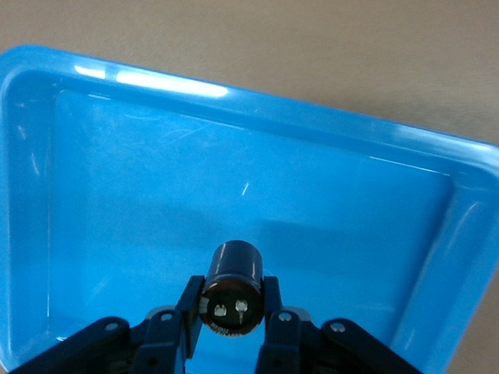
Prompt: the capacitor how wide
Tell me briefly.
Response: Something like 2.7 cm.

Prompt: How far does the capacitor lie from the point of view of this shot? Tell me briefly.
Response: Depth: 13.6 cm.

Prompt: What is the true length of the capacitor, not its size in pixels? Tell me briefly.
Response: It comes to about 5.0 cm.

